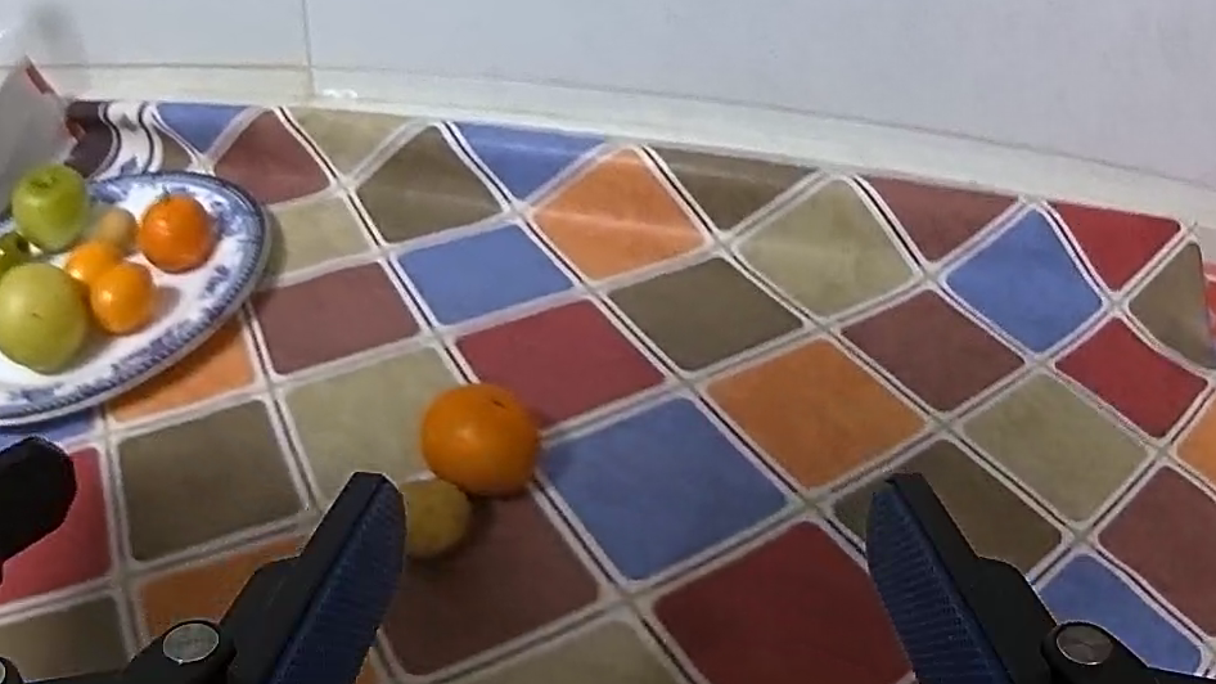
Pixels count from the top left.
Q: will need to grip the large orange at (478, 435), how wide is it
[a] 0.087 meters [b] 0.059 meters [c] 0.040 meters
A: c
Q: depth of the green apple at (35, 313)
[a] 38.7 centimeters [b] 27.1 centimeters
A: b
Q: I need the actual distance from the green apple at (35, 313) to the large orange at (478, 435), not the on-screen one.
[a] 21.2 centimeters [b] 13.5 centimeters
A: a
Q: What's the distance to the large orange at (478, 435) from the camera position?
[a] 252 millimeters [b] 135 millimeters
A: a
